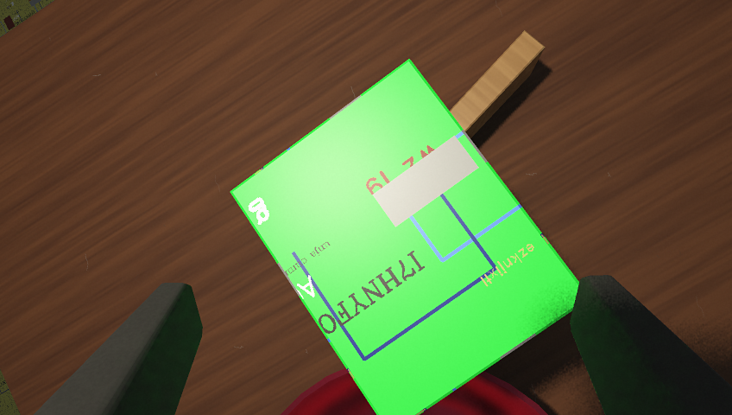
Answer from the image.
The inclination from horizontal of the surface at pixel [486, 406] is 42 degrees.
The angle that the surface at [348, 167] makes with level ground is 0 degrees.
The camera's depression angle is 81 degrees.
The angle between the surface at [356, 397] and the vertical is 48 degrees.
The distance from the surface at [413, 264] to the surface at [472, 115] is 17.1cm.
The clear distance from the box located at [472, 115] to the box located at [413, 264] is 1.5cm.
